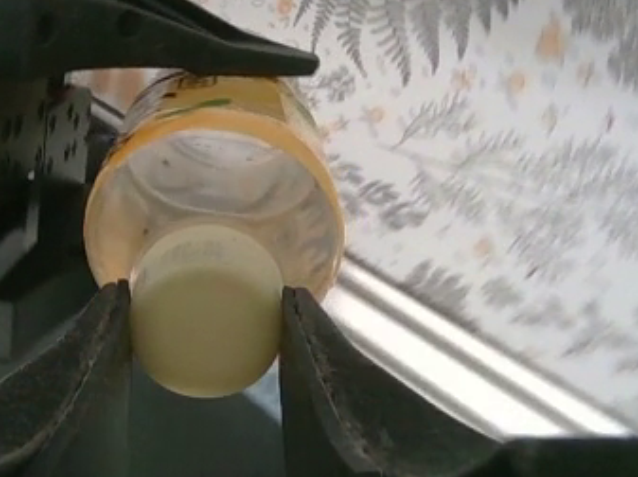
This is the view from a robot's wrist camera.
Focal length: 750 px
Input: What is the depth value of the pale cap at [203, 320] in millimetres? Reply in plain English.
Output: The camera sees the pale cap at [203, 320] at a depth of 137mm.
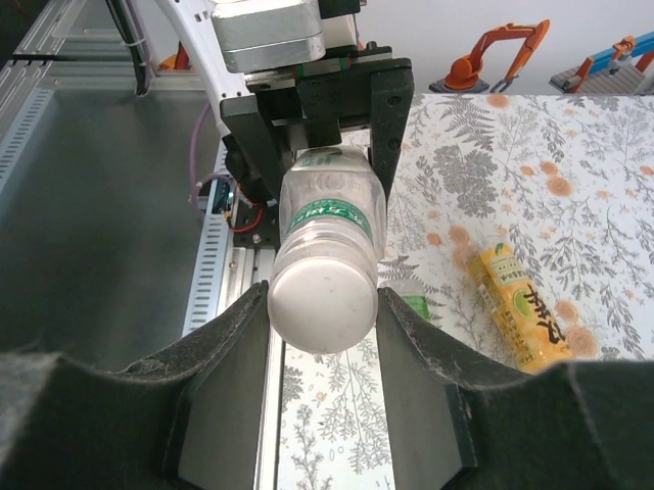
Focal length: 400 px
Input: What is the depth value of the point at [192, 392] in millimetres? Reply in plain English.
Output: The camera sees the point at [192, 392] at a depth of 63mm.
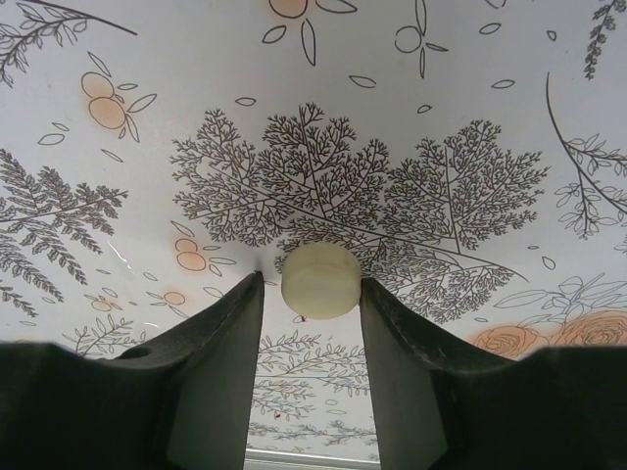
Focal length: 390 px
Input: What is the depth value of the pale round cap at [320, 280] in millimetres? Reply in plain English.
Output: The camera sees the pale round cap at [320, 280] at a depth of 138mm.
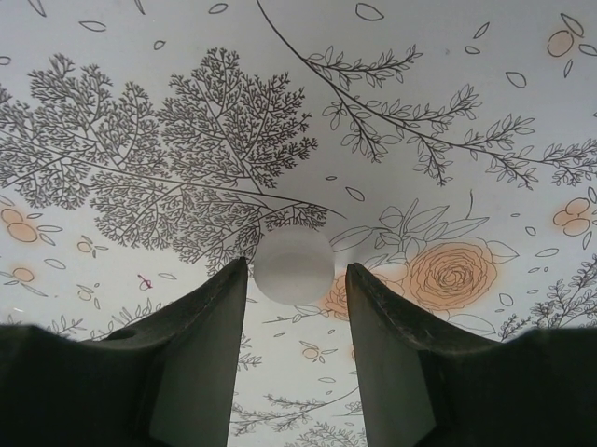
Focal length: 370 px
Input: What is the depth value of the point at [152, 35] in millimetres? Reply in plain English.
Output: The camera sees the point at [152, 35] at a depth of 110mm.
